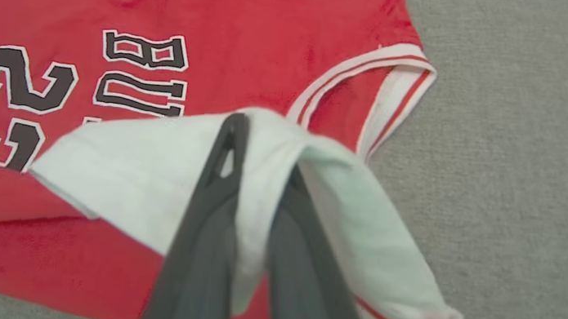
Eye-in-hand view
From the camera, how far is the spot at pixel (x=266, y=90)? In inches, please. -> 8.9in
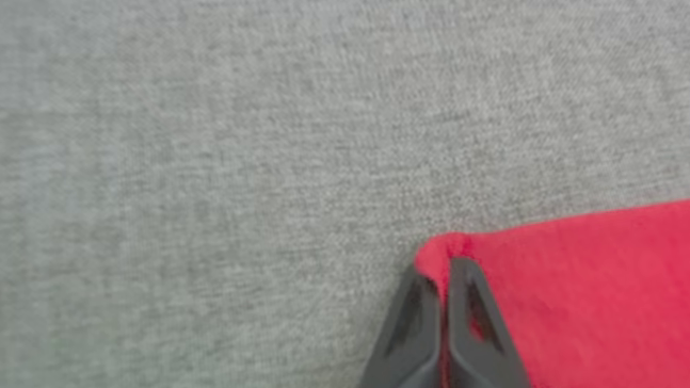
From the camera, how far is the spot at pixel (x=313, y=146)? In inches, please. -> 4.0in
